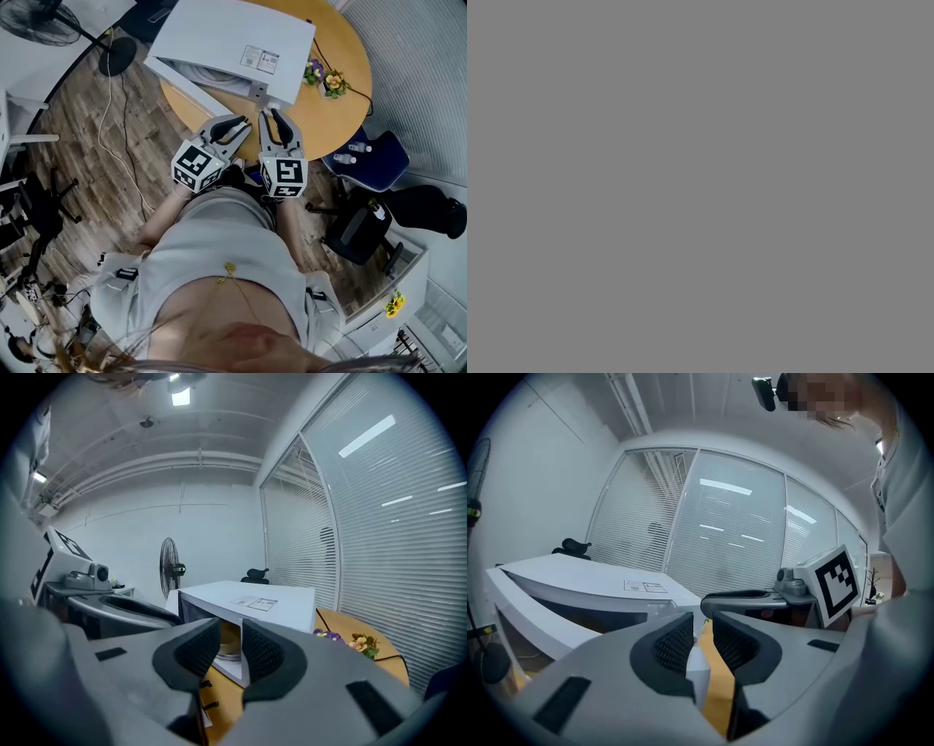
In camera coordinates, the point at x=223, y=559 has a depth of 5.8 ft.
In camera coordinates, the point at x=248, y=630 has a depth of 0.3 ft.
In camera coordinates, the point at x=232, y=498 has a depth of 5.9 ft.
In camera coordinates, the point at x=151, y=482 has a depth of 5.0 ft.
